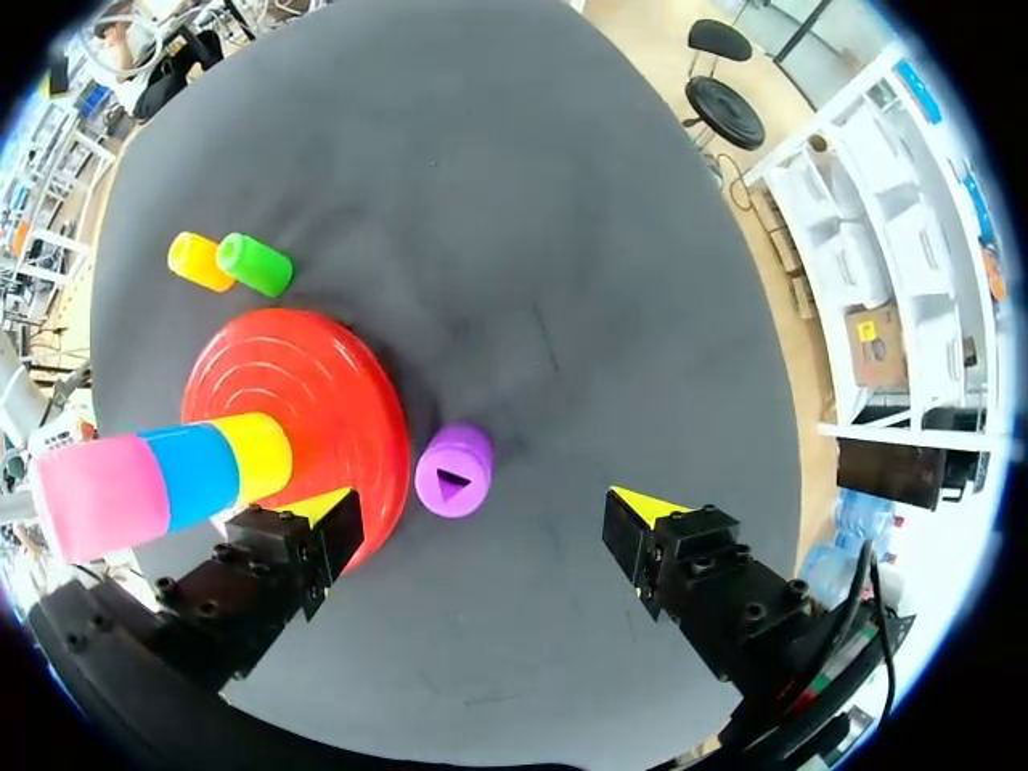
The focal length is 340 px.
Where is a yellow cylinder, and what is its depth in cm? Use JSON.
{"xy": [259, 442], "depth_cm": 13.8}
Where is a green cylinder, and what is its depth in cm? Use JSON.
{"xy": [248, 261], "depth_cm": 14.5}
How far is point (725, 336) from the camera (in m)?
0.192
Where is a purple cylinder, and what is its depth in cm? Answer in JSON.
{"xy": [455, 466], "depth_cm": 13.5}
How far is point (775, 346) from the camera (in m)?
0.193
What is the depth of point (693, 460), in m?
0.189
